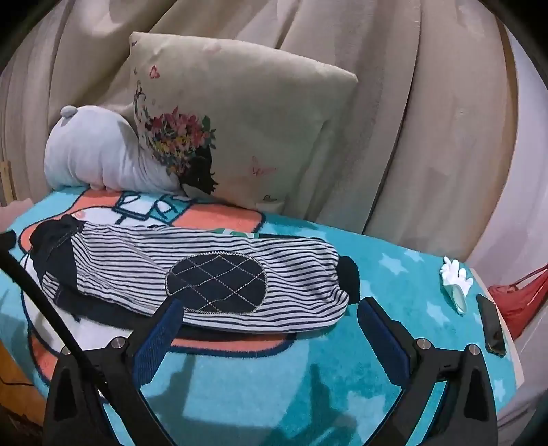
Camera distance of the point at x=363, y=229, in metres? 0.405 m
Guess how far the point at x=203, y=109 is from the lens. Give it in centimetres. 23.4 cm
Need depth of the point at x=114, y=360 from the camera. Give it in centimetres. 5.2 cm
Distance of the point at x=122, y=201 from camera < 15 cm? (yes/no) no
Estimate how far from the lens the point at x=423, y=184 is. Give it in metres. 0.322 m
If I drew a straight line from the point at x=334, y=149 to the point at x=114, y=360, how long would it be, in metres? 0.369 m
